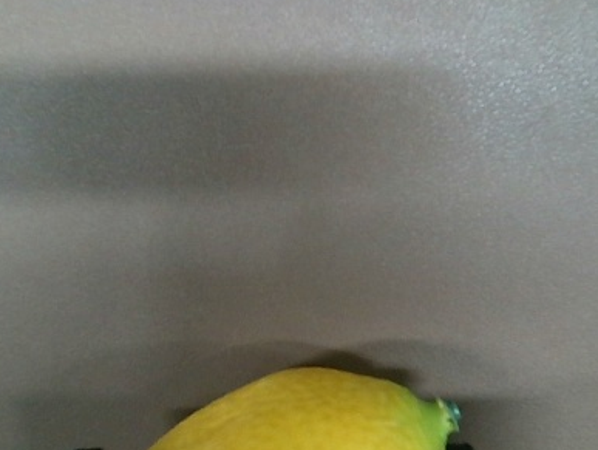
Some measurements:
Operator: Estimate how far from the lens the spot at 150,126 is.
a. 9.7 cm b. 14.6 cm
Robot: b
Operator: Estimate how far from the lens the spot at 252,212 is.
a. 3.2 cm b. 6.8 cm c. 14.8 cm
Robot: c
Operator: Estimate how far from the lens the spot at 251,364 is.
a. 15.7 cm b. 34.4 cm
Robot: a
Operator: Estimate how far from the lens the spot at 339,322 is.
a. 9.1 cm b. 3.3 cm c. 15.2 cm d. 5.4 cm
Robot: c
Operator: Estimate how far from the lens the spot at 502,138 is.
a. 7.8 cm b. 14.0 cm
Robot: b
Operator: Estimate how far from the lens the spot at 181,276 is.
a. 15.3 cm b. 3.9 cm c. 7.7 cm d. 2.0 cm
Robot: a
